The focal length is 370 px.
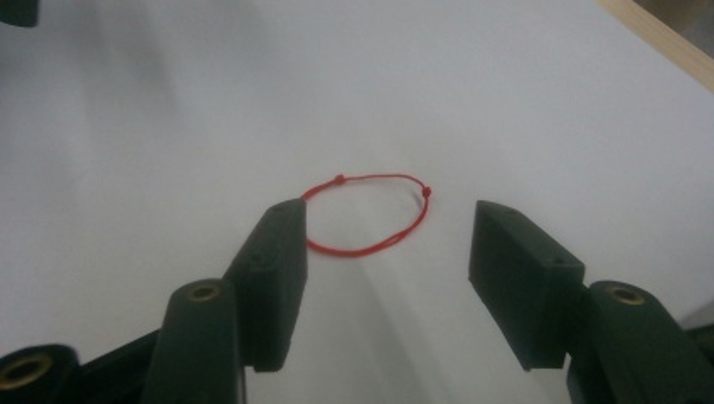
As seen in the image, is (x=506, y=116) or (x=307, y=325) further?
(x=506, y=116)

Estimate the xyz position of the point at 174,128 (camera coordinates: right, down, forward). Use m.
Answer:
(-0.094, -0.038, 0.188)

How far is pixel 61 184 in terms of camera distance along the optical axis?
0.163 meters

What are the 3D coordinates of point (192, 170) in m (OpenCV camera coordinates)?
(-0.079, -0.015, 0.176)

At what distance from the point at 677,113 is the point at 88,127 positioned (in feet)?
1.189

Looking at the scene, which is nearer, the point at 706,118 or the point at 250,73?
the point at 250,73

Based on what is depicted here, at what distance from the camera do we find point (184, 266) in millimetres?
151

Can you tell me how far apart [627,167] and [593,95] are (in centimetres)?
6.2

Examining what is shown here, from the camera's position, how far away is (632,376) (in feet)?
0.164

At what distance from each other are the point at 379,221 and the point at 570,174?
11.7 cm

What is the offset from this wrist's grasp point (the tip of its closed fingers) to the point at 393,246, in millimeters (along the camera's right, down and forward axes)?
(8, 14, 56)

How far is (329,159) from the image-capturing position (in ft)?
0.623

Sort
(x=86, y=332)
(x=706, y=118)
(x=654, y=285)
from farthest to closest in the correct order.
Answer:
1. (x=706, y=118)
2. (x=654, y=285)
3. (x=86, y=332)

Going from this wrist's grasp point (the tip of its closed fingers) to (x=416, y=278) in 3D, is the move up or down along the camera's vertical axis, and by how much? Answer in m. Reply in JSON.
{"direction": "down", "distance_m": 0.027}

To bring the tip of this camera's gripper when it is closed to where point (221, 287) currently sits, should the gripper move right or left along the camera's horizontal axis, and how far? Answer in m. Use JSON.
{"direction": "left", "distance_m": 0.033}

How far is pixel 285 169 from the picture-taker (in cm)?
18.3

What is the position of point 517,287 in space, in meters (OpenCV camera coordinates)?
(0.034, 0.018, 0.077)

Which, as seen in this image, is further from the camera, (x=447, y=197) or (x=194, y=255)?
(x=447, y=197)

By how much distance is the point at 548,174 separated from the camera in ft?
0.669

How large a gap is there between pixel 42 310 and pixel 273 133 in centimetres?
12.1

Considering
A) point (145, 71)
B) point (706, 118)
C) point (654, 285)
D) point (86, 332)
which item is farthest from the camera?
point (706, 118)

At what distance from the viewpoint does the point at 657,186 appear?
21.0 cm

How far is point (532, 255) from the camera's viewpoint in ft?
0.238

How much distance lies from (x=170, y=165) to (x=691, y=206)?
28.1 centimetres

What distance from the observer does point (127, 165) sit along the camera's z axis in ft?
0.567

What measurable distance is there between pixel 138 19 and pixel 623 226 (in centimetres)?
30.8

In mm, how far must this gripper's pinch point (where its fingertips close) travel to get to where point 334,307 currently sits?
55
